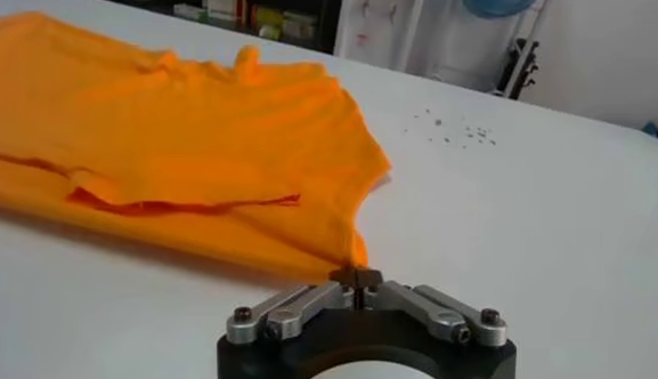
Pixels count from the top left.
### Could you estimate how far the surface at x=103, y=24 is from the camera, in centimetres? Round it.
56 centimetres

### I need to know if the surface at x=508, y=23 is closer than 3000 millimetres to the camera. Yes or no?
yes

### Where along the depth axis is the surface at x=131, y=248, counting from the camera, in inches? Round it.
10 inches

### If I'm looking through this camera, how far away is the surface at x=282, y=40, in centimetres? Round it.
167 centimetres

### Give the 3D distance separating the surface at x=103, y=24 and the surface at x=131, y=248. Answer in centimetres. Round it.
47 centimetres

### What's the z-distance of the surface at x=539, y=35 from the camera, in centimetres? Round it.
165 centimetres

